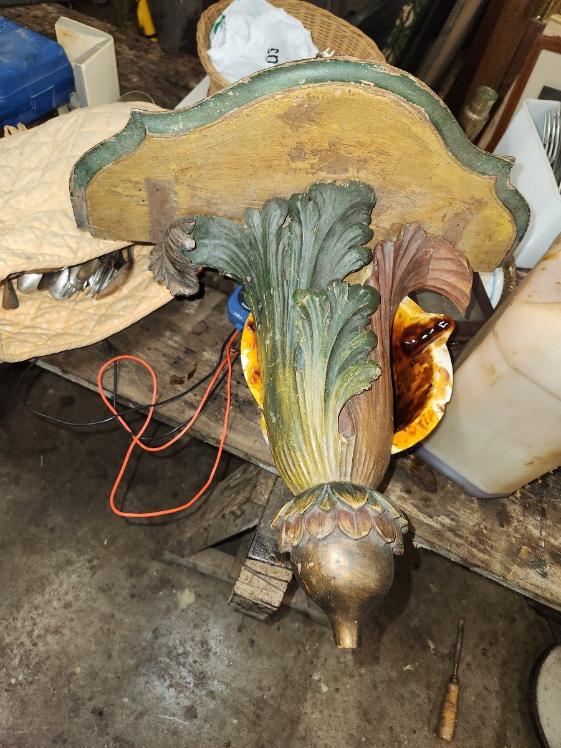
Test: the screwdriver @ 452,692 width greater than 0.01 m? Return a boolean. True
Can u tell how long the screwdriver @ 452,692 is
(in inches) 9.1
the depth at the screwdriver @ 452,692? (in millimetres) 1353
